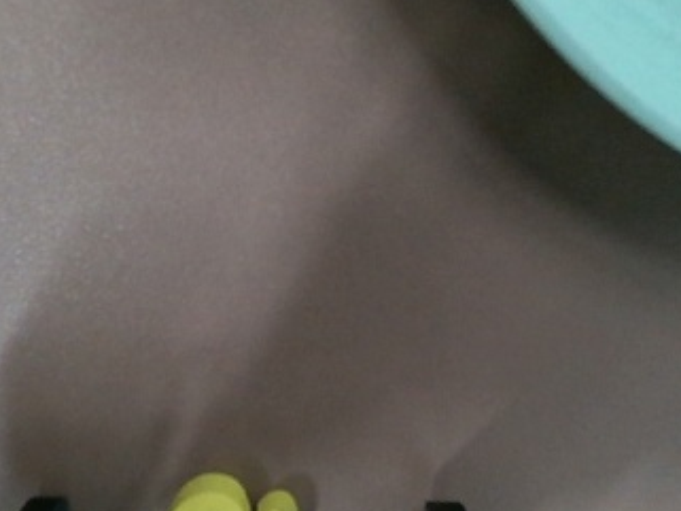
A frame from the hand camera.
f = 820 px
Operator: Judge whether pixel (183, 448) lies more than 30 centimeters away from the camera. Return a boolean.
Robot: false
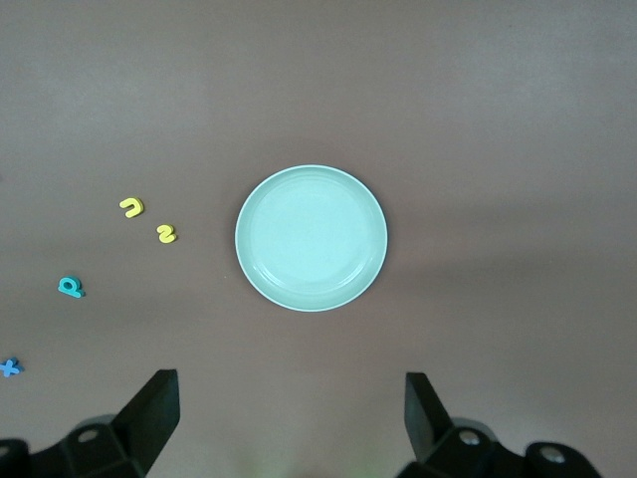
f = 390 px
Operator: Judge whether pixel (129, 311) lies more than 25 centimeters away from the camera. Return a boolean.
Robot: true
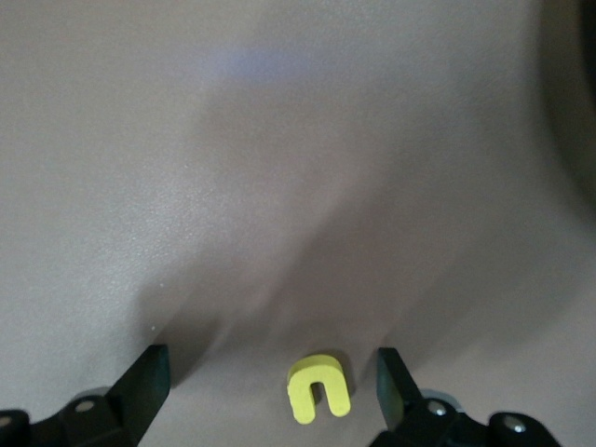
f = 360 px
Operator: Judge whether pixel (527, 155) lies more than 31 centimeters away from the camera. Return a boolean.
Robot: false
